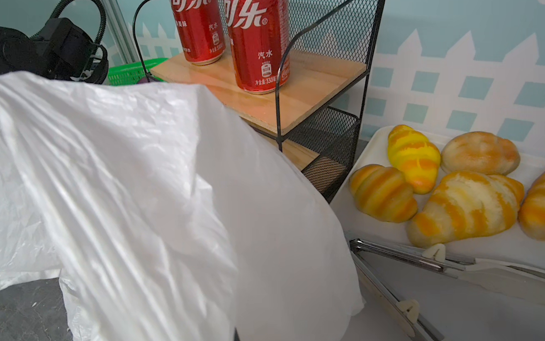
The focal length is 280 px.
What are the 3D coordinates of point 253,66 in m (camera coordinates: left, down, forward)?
(0.024, -0.106, 0.311)

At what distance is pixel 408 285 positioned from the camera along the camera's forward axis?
336mm

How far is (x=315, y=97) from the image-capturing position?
1.058 ft

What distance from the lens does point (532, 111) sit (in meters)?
0.441

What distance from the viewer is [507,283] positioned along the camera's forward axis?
1.067 feet

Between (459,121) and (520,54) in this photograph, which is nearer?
(520,54)

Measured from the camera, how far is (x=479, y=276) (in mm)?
328

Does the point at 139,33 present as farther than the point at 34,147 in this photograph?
Yes

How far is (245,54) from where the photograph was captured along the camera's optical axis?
0.305 meters

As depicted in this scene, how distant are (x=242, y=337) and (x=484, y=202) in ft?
1.223

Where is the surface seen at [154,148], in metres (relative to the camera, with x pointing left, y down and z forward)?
(0.032, -0.006, 0.072)

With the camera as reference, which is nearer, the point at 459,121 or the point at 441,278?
the point at 441,278

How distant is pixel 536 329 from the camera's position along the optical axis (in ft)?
1.005

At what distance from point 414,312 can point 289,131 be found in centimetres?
19.6

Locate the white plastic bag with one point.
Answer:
(130, 207)

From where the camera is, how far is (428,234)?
364mm

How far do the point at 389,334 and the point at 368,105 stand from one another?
35.4cm

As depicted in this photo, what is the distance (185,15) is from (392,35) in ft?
0.991
